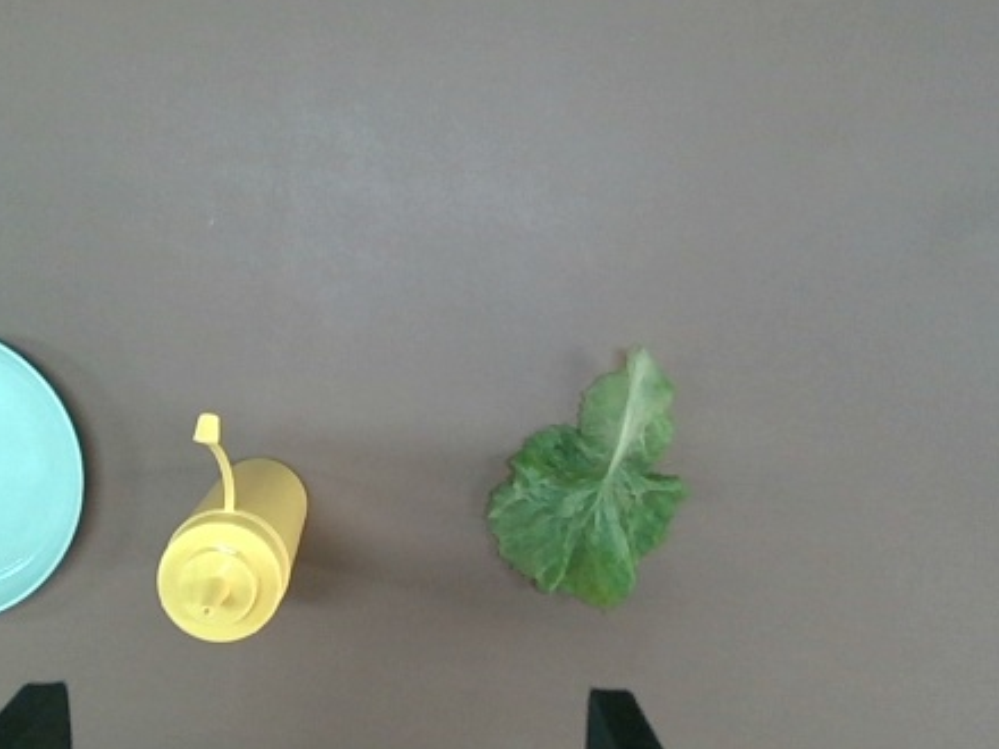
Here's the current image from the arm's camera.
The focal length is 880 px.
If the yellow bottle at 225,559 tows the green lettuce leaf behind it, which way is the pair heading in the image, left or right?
left
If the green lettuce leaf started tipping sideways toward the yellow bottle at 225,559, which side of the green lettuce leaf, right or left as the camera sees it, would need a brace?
left
